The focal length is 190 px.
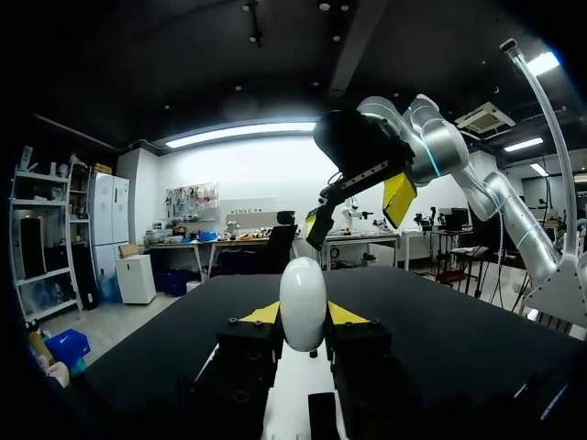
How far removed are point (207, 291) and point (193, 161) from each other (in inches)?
134.76

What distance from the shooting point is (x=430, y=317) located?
278 mm

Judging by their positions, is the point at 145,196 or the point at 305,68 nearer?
the point at 305,68

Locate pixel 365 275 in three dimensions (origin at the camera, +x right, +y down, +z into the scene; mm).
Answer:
(193, 147, 606)

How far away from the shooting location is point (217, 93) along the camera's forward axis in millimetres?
2328

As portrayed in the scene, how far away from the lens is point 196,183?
2985mm

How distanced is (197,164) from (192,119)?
0.87 metres

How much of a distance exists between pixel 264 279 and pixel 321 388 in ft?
1.62

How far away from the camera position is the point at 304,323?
0.09 metres

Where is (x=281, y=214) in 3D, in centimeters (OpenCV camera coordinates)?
(-27.8, -18.1, 207.2)

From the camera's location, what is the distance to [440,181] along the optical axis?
10.777 feet

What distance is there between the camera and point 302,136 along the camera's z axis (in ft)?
10.31

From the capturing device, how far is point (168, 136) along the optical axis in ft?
8.15

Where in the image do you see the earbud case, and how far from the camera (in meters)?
(303, 297), 0.085 meters

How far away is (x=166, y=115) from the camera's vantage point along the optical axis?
240.8 cm

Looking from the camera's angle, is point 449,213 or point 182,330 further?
point 449,213

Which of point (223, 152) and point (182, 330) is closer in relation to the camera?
point (182, 330)

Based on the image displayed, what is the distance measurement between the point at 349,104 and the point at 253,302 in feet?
11.57
